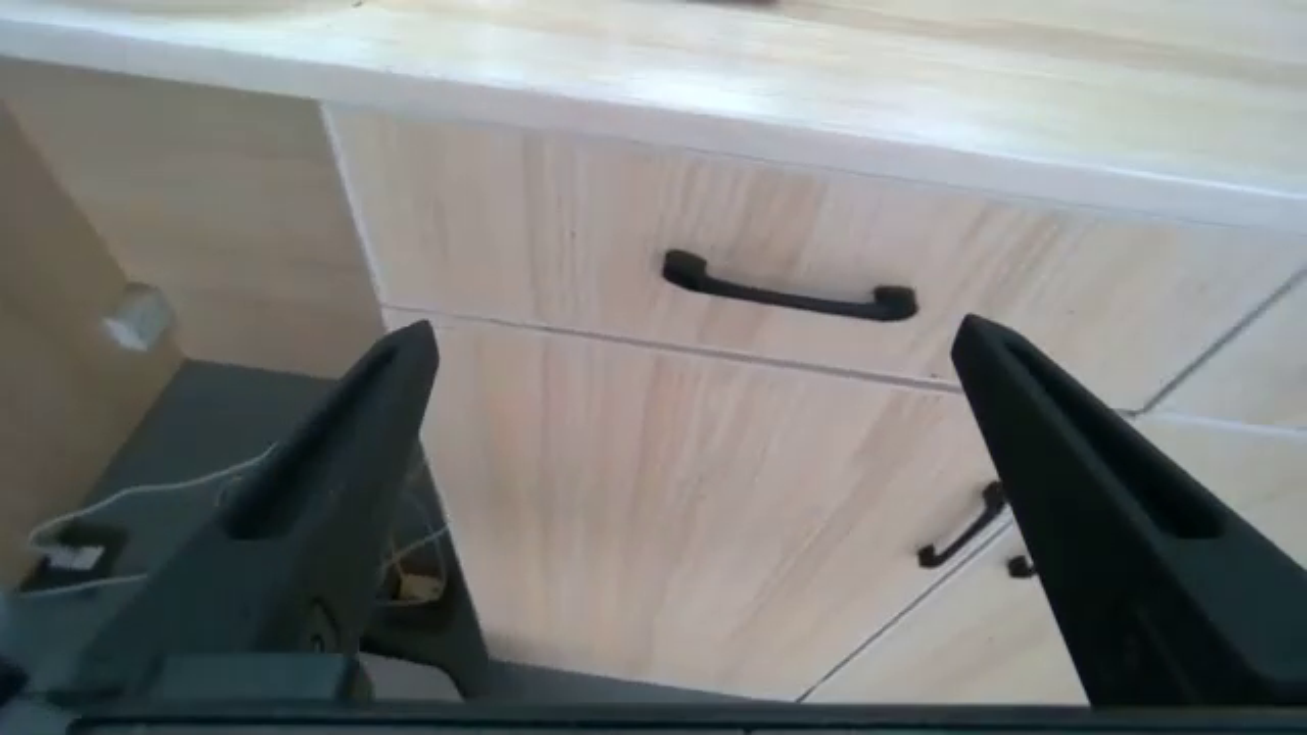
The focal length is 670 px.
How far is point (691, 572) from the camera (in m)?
0.714
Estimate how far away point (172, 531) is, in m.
1.081
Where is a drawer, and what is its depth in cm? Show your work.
Pixel: (523, 223)
Edge pixels: (353, 202), (1231, 326)
Apparent span = √((1231 − 353)² + (326 − 202)²) = 887 px
Real span ≈ 49.2 cm
Depth = focal length × real span / apparent span = 670 × 49.2 / 887 = 37.2 cm
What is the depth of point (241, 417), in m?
1.180
